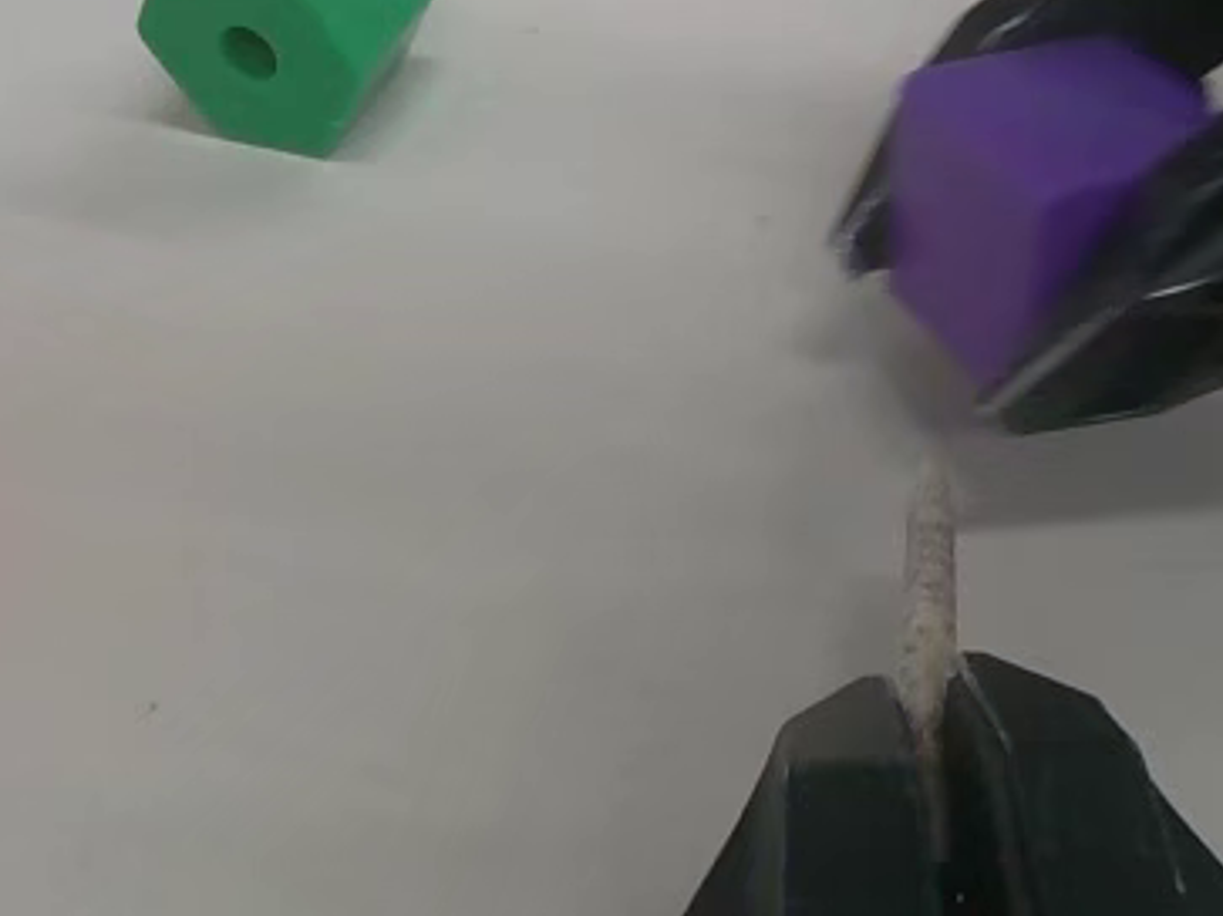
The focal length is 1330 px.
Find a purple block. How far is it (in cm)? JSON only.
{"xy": [1022, 153], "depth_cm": 13.6}
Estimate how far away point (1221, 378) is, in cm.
13.9
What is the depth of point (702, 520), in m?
0.155
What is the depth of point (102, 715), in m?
0.133
